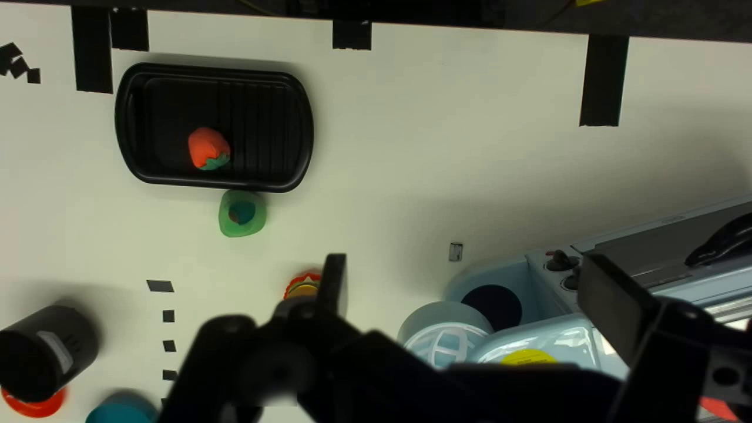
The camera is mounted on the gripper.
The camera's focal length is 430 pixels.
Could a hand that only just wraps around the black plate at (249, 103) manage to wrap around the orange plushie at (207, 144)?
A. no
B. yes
B. yes
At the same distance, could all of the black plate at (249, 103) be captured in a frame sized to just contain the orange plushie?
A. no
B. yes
A. no
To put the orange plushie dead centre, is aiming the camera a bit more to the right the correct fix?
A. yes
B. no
B. no
